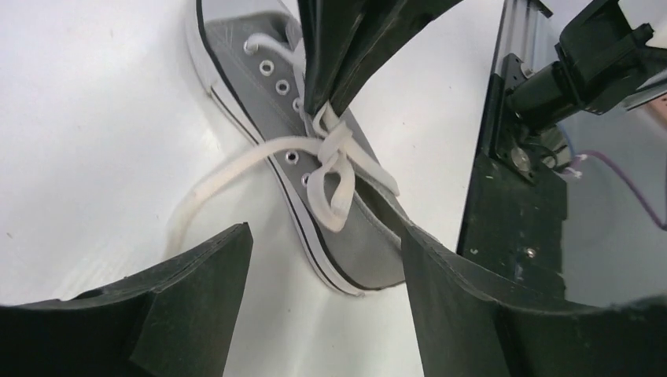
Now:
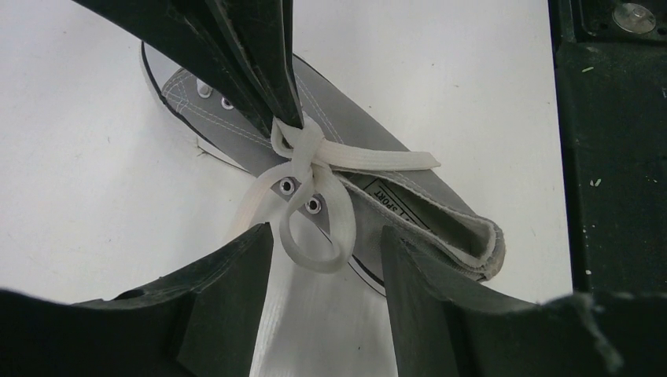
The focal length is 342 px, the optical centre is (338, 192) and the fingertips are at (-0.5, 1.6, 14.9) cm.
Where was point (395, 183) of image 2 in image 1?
[377, 191]
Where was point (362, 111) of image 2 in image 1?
[360, 129]
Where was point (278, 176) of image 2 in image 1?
[293, 146]
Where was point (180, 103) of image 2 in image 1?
[220, 44]
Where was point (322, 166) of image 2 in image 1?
[342, 154]
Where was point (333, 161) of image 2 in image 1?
[350, 154]
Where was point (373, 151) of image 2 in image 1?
[372, 161]
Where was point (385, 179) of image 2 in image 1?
[369, 186]
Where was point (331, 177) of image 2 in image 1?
[349, 165]
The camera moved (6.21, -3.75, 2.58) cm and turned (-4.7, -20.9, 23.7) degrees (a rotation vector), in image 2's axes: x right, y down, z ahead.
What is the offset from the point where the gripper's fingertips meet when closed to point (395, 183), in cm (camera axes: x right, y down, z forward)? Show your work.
In image 1: (377, 191)
Lens distortion: small
Corrected for the turn = (377, 191) rotated by (4.7, 20.9, -23.7) degrees = (501, 116)
Parallax in x = 501 − 395 = 106 px
Pixels from centre = 501 − 338 = 163 px
Depth = (focal length × move right − pixels from centre × move ahead) ÷ parallax = (342 × 6.21 − 163 × 2.58) ÷ 106 = (2123.82 − 420.54) ÷ 106 = 1703.28 ÷ 106 = 16.1 cm
Right of the camera = (x − centre x) × depth ÷ focal length = (395 − 338) × 16.1 ÷ 342 = 2.7 cm
Down from the camera = (y − centre y) × depth ÷ focal length = (183 − 192) × 16.1 ÷ 342 = -0.4 cm
Offset = (right, down, depth) − fingertips = (2.7, -0.4, 16.1) − (-0.5, 1.6, 14.9) = (3.2, -2.0, 1.2) cm
Would closing now pinch that exact spot? no
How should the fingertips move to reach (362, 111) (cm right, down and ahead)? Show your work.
In image 1: (360, 129)
Lens distortion: small
Corrected for the turn = (360, 129) rotated by (4.7, 20.9, -23.7) degrees = (455, 62)
Parallax in x = 455 − 362 = 93 px
Pixels from centre = 455 − 338 = 117 px
Depth = (focal length × move right − pixels from centre × move ahead) ÷ parallax = (342 × 6.21 − 117 × 2.58) ÷ 93 = (2123.82 − 301.86) ÷ 93 = 1821.96 ÷ 93 = 19.6 cm
Right of the camera = (x − centre x) × depth ÷ focal length = (362 − 338) × 19.6 ÷ 342 = 1.4 cm
Down from the camera = (y − centre y) × depth ÷ focal length = (111 − 192) × 19.6 ÷ 342 = -4.6 cm
Offset = (right, down, depth) − fingertips = (1.4, -4.6, 19.6) − (-0.5, 1.6, 14.9) = (1.9, -6.2, 4.7) cm
Would closing now pinch that exact spot? no
